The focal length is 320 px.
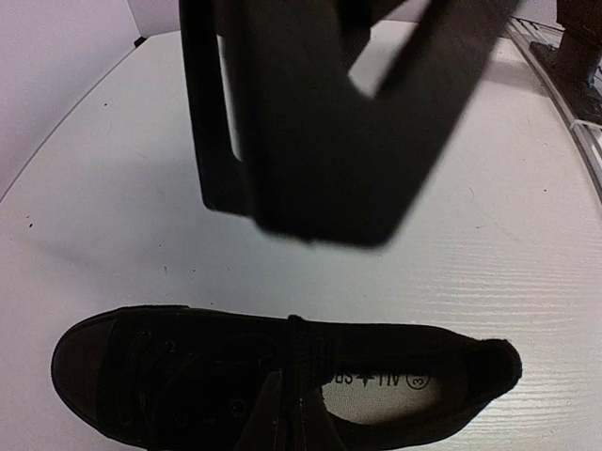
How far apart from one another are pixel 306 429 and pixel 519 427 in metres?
0.167

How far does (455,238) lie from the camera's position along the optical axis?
211 millimetres

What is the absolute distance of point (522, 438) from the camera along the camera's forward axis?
12.5cm

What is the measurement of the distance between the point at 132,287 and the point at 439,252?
22.7 centimetres

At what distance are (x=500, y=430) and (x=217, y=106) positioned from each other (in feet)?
0.705

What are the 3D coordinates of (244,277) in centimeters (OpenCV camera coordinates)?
(-3.3, 4.0, 21.5)

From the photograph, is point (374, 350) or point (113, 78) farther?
point (113, 78)

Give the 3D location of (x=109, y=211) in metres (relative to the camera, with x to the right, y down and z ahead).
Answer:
(-0.174, -0.007, 0.270)

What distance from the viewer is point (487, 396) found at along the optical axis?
95 mm

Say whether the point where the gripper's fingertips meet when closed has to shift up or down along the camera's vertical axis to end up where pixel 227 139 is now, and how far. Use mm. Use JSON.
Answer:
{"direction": "up", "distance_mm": 73}

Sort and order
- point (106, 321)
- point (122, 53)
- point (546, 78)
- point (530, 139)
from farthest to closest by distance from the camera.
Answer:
point (122, 53) → point (546, 78) → point (530, 139) → point (106, 321)

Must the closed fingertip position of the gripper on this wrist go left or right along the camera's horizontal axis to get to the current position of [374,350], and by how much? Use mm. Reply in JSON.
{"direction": "right", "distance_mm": 39}

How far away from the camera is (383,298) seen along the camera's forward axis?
7.63 inches

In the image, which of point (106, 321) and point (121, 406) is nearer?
point (121, 406)

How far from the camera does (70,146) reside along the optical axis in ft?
1.167

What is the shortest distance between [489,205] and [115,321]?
0.277 meters

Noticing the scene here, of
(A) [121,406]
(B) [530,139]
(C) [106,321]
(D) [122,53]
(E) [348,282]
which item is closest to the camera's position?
(A) [121,406]

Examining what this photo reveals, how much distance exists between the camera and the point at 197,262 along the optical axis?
0.743ft

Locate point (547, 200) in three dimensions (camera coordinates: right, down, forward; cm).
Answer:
(22.0, -1.6, 21.6)

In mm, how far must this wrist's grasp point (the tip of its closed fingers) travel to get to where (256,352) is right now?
52

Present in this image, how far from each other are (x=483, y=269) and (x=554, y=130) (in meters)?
0.220

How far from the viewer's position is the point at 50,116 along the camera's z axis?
0.420m

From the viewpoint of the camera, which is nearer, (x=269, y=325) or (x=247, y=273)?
(x=269, y=325)

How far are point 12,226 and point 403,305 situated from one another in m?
0.420

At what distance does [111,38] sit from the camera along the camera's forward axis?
517 millimetres

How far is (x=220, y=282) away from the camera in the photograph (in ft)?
0.705

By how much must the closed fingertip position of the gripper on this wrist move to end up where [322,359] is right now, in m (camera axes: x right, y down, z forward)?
(0.013, 0.012, 0.042)
